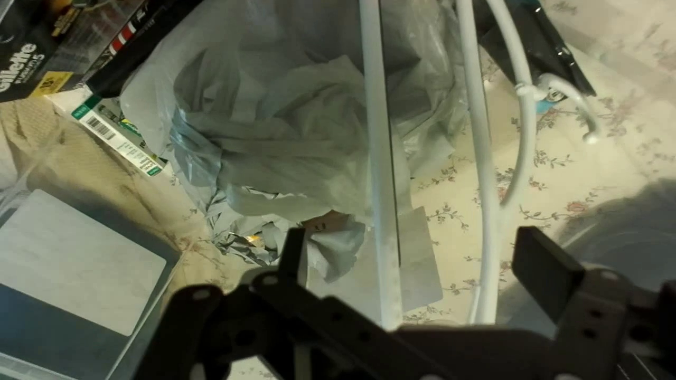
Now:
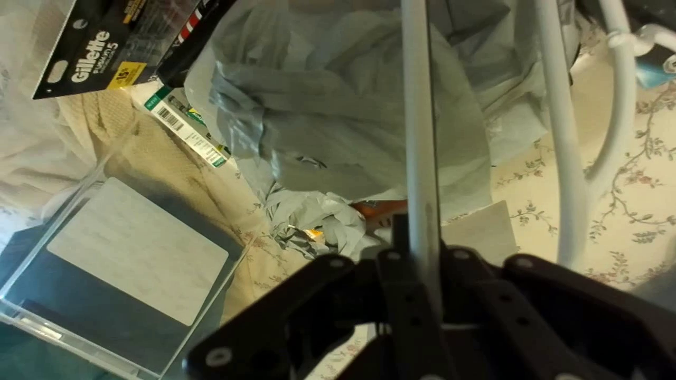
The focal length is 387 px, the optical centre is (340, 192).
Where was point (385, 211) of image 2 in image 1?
[320, 218]
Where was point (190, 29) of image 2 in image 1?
[123, 42]
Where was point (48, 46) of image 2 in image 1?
out of view
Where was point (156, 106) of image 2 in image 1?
[85, 116]
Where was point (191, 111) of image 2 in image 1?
[124, 121]
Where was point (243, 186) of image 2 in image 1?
[178, 193]
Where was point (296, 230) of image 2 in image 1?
[236, 236]
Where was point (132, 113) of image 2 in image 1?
[56, 120]
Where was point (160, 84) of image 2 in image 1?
[88, 92]
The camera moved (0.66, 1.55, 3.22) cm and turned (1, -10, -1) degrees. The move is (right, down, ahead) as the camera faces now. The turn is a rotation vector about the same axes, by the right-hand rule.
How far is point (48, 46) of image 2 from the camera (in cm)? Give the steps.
In image 1: out of view, so can't triangulate
Estimated depth: about 39.6 cm
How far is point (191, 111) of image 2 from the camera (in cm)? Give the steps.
In image 1: (124, 121)
Lens distortion: small
Without the rotation = (124, 121) rotated by (-1, 10, 1) degrees = (207, 130)
Disparity in y = 130 - 111 = 19 px
Pixels from centre = 130 - 192 = -62 px
Depth = (focal length * move down - pixels from centre * move ahead) / disparity = (387 * 1.55 - (-62) * 3.22) / 19 = (599.85 - (-199.64)) / 19 = 799.49 / 19 = 42.1 cm
